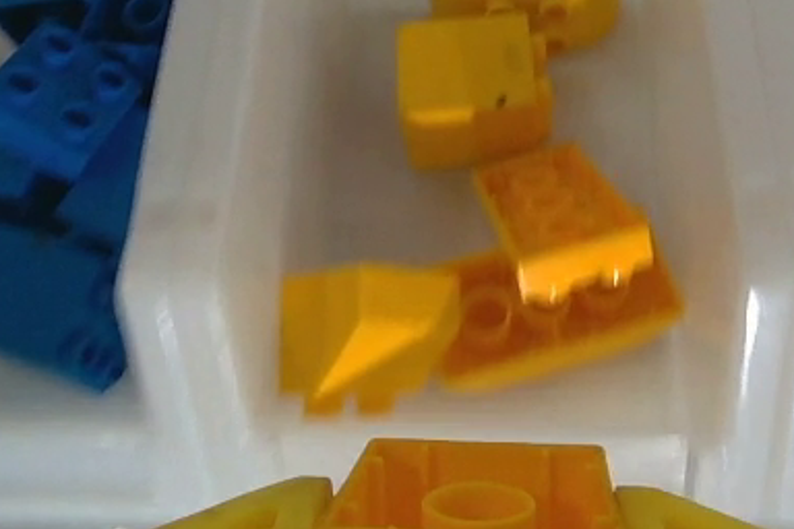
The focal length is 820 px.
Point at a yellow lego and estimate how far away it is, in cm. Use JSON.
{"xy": [472, 85], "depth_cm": 22.6}
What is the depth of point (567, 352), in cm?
20.3
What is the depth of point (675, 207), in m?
0.22
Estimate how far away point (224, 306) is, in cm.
16.2
